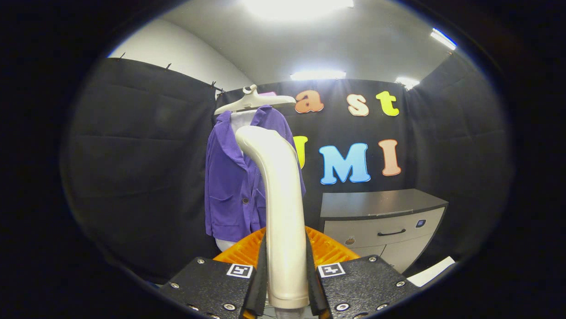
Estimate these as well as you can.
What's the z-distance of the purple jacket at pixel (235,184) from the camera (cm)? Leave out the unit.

51.0

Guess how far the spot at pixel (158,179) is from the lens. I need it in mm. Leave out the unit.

733

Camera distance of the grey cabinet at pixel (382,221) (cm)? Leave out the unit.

34.9

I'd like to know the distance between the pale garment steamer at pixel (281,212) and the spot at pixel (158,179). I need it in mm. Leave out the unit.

1035

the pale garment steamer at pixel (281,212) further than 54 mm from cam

yes

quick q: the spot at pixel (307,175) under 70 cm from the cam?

no

